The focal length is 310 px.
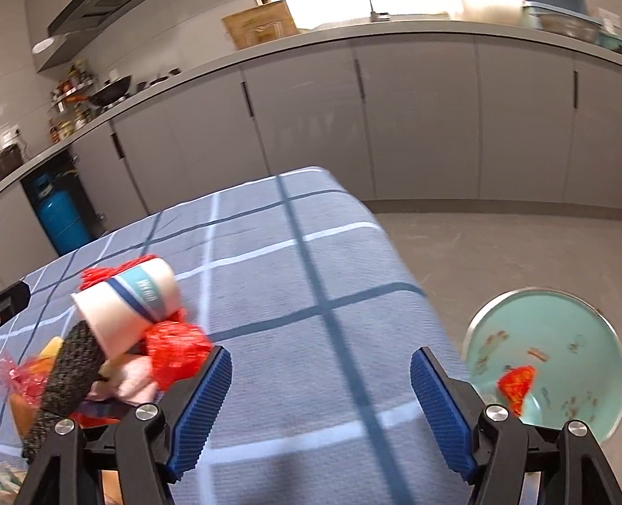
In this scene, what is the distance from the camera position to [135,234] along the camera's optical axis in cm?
44.6

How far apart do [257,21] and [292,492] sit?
1726 millimetres

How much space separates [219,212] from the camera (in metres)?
0.44

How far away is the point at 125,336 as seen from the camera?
20.1 centimetres

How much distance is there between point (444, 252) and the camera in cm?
102.5

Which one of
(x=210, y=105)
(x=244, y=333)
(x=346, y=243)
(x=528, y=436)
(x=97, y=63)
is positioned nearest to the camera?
(x=528, y=436)

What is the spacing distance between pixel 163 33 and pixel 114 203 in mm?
1135

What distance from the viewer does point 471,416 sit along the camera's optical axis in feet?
0.22

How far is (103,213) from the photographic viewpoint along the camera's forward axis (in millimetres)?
1680

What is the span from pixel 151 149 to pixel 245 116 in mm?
561

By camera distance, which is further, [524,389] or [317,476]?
[524,389]

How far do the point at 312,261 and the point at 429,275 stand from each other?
763 millimetres

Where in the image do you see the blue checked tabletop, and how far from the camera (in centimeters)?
(319, 295), 25.6 centimeters

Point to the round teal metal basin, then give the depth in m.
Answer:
(569,340), 0.297 m

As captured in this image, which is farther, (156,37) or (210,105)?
(156,37)

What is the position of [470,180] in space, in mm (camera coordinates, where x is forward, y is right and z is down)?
(1077, 621, -294)

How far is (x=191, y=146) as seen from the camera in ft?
4.20

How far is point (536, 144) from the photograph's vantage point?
892 millimetres

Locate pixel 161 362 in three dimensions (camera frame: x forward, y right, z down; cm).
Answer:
(16.3, -9.1, 6.5)
